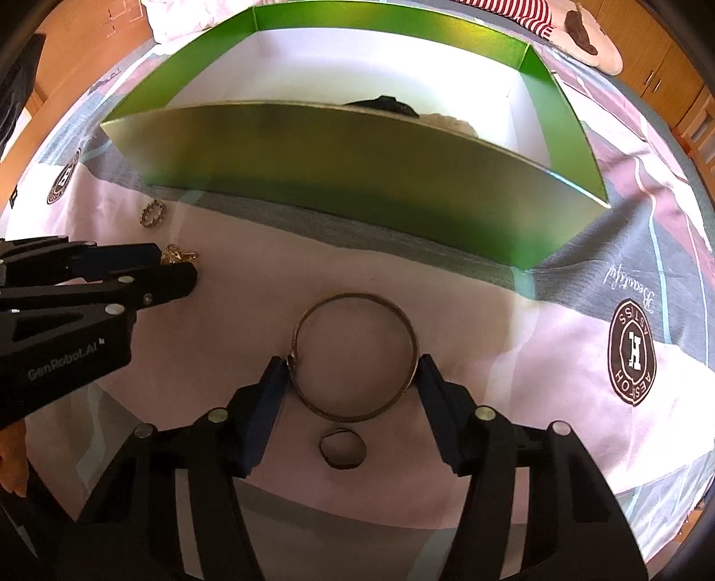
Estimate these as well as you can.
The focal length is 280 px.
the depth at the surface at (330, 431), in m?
0.114
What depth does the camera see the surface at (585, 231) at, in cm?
15.0
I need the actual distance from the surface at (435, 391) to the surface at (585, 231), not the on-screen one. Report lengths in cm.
17.6
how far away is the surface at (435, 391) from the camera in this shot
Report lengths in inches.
3.7
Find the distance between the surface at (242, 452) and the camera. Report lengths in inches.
2.5
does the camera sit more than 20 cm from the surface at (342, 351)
No.
